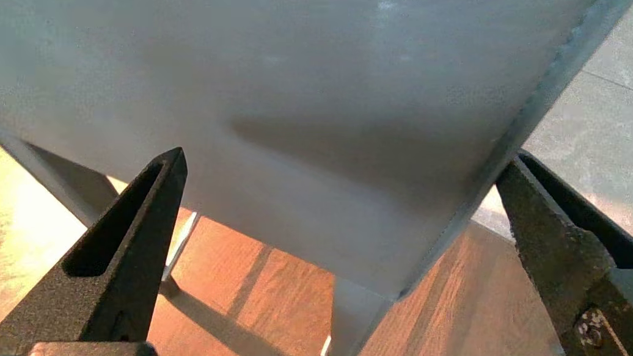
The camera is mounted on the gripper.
The actual distance between the spot at pixel (490, 257) and the spot at pixel (605, 56) is close to 29.1 inches.
The spot at pixel (545, 345) sits 27.9 inches from the camera.
The camera sees the spot at pixel (304, 339) at a depth of 28.2 inches.
Looking through the camera, the spot at pixel (605, 56) is about 42.9 inches away.
The spot at pixel (234, 315) has a depth from the camera of 28.9 inches.
